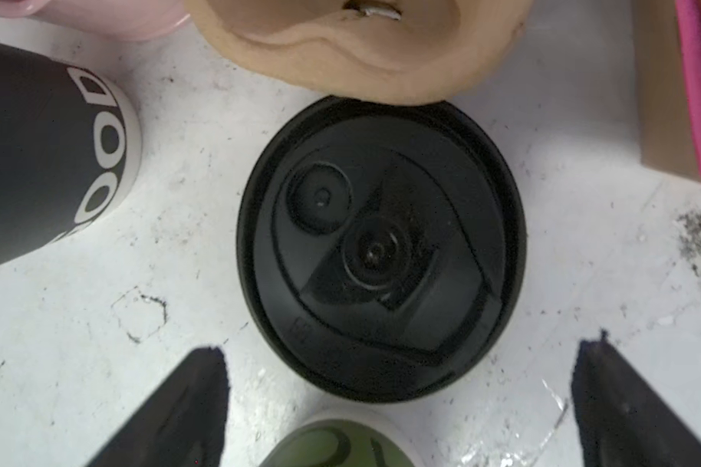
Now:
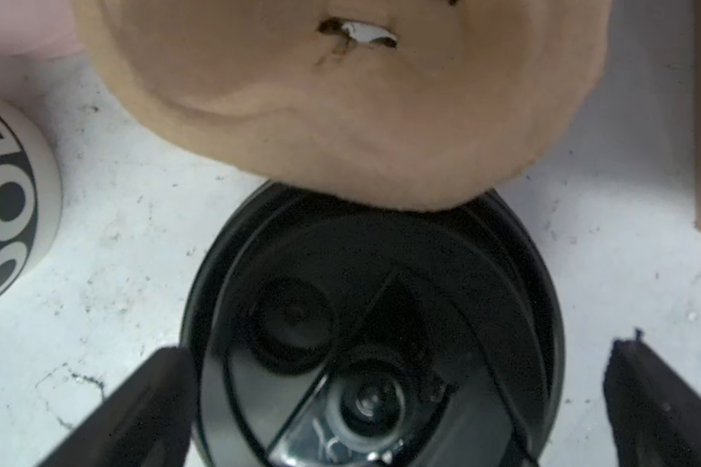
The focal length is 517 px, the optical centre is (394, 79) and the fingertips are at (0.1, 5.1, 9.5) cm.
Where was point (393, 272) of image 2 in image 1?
[392, 159]
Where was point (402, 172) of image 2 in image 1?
[397, 77]
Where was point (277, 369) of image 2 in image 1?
[309, 230]
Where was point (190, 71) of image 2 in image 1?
[253, 21]
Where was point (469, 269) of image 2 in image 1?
[446, 155]
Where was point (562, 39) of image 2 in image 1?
out of view
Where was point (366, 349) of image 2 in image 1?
[373, 212]
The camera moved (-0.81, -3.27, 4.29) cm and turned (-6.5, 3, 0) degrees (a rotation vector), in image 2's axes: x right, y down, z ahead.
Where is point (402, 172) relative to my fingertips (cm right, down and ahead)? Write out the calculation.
In image 1: (397, 77)
Lens distortion: small
With the camera's turn undone = (397, 77) rotated by (6.5, -3, 0) degrees = (370, 18)
Disparity in y = 18 − 172 = -154 px
Pixels from centre = 18 − 79 = -61 px
Depth = (focal length × move down − pixels from centre × move ahead) / disparity = (517 × (-3.27) − (-61) × 4.29) / (-154) = (-1690.59 − (-261.69)) / (-154) = -1428.9 / (-154) = 9.3 cm
Right of the camera = (x − centre x) × depth / focal length = (402 − 394) × 9.3 / 517 = 0.1 cm
Down from the camera = (y − centre y) × depth / focal length = (172 − 79) × 9.3 / 517 = 1.7 cm
Offset = (right, down, depth) − fingertips = (0.1, 1.7, 9.3) − (0.1, 5.1, 9.5) = (0.0, -3.4, -0.2) cm
Between the fingers? no
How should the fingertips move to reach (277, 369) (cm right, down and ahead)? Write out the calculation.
In image 1: (309, 230)
Lens distortion: small
With the camera's turn undone = (309, 230) rotated by (6.5, -3, 0) degrees = (284, 169)
Disparity in y = 169 − 369 = -200 px
Pixels from centre = 169 − 79 = 90 px
Depth = (focal length × move down − pixels from centre × move ahead) / disparity = (517 × (-3.27) − 90 × 4.29) / (-200) = (-1690.59 − 386.1) / (-200) = -2076.69 / (-200) = 10.4 cm
Right of the camera ≈ -2.4 cm
Down from the camera ≈ 5.4 cm
Offset = (right, down, depth) − fingertips = (-2.4, 5.4, 10.4) − (0.1, 5.1, 9.5) = (-2.5, 0.3, 0.9) cm
Between the fingers? maybe
